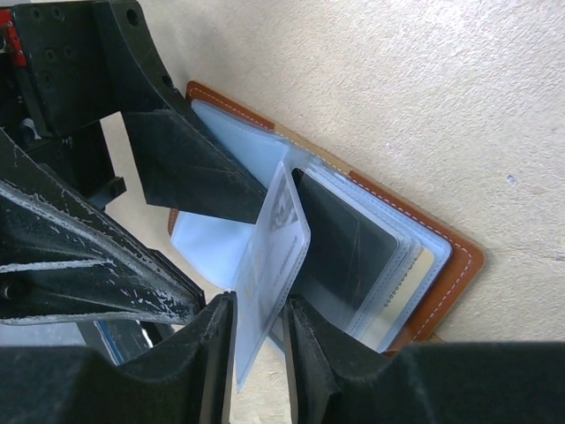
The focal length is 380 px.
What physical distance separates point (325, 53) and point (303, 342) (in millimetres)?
116

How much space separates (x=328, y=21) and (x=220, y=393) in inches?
5.51

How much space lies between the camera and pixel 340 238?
5.97 inches

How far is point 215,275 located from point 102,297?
0.08 metres

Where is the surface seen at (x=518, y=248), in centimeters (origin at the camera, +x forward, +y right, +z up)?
(12.7, 7.7, -1.2)

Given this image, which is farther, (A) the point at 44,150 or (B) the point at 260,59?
(B) the point at 260,59

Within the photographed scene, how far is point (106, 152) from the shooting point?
0.655 ft

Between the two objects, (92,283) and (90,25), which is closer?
(92,283)

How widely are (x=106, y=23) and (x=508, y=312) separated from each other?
19.6 centimetres

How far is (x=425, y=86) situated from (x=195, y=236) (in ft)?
0.44

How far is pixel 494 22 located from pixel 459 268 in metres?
0.08

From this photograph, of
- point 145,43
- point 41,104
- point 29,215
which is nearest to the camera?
point 29,215

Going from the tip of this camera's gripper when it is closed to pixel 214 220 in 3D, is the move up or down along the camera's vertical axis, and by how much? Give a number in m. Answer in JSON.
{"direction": "up", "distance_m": 0.024}

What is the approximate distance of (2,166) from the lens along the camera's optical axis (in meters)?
0.11

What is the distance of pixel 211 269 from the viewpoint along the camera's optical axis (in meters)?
0.21

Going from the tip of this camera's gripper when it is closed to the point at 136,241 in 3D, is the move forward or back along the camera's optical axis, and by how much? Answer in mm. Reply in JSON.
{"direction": "back", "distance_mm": 25}

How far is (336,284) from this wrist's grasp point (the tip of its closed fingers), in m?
0.03

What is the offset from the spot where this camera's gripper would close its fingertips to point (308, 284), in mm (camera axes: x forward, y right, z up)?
(18, 20, -3)

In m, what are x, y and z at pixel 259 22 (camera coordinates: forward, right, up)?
(0.176, -0.010, 0.087)

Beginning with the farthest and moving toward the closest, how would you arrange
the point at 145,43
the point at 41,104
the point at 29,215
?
the point at 145,43 → the point at 41,104 → the point at 29,215

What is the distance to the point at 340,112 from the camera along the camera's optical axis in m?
0.16

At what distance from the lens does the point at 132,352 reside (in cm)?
31.6

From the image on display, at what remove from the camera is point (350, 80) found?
15.3 centimetres

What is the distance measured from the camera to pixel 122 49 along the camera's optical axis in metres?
0.17

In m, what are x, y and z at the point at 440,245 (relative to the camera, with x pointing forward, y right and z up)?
(0.134, 0.054, -0.011)

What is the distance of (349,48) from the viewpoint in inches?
5.95

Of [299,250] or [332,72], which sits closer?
[299,250]
